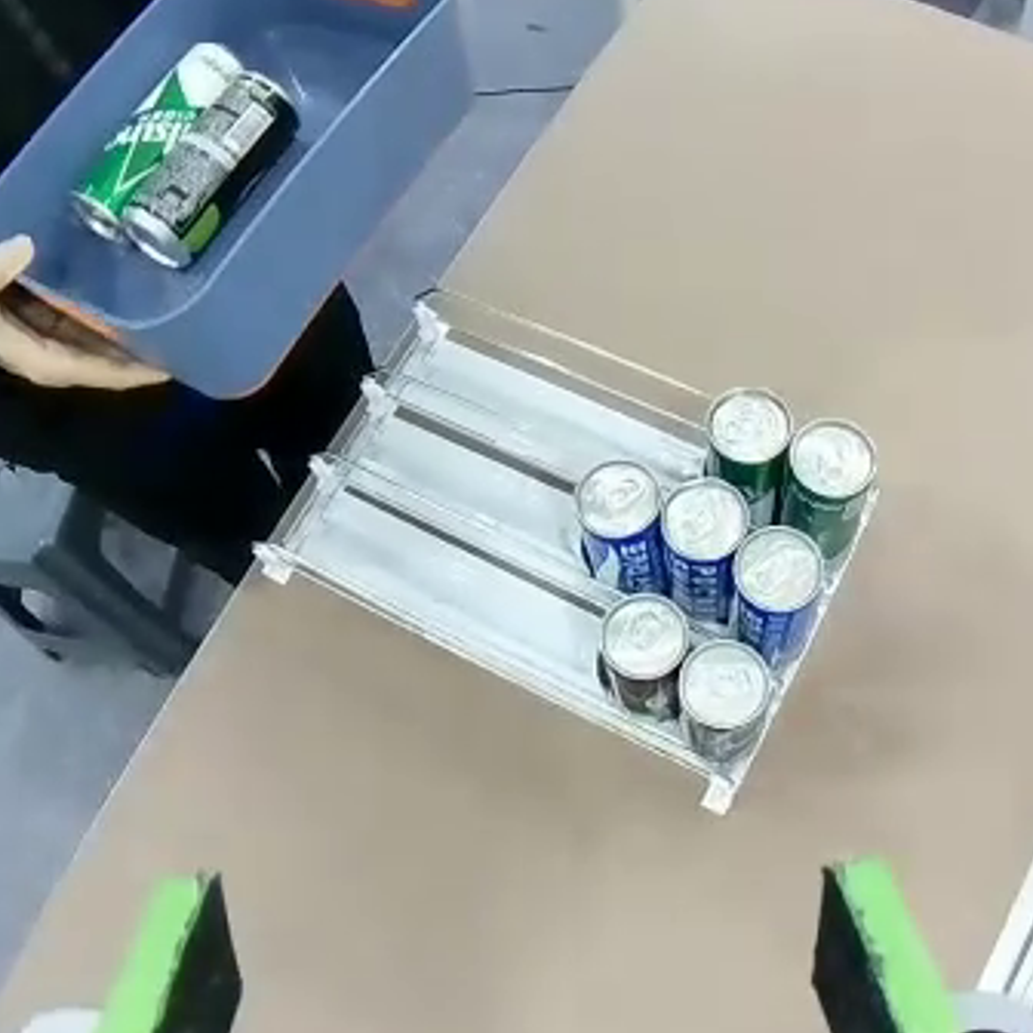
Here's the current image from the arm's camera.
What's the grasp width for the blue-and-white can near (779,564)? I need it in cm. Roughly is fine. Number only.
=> 5
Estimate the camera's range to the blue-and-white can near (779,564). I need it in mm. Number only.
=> 614
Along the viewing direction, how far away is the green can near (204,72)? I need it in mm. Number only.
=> 606
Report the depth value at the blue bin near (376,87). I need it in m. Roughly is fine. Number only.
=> 0.54
